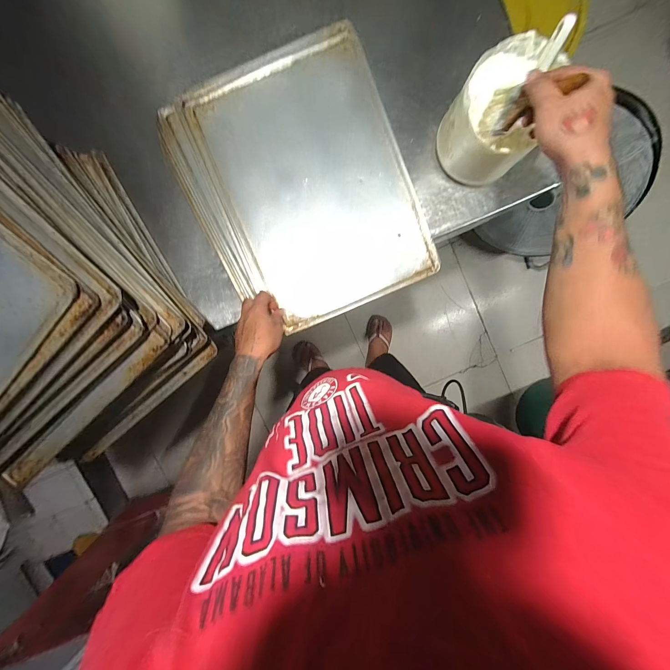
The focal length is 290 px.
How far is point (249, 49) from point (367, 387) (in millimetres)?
687

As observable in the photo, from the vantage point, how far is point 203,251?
627 mm

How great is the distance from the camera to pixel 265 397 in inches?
53.21

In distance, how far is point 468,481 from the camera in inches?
9.63

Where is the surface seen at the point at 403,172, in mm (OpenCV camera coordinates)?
(128, -302, 544)

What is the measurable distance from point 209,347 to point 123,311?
0.546 feet

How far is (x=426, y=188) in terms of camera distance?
23.81 inches

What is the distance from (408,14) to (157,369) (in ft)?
2.637

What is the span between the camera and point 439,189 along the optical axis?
1.979 ft

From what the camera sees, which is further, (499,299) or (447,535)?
(499,299)

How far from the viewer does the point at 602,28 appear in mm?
1357

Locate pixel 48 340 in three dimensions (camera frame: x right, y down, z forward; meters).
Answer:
(-0.345, 0.006, 0.353)

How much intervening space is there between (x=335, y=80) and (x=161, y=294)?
0.484 m

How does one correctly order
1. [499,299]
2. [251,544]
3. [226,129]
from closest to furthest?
[251,544] → [226,129] → [499,299]

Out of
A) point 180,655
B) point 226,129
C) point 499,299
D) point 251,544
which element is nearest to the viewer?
point 180,655

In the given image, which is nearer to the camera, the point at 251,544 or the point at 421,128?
the point at 251,544

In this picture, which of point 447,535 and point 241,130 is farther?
point 241,130

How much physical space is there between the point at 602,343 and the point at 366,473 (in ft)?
0.929

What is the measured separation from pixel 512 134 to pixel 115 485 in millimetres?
1996

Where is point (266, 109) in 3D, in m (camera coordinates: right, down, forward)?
(-0.126, -0.411, 0.535)

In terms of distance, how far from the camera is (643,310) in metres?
0.297

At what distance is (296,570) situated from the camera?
207 mm

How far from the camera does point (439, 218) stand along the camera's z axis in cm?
60.8
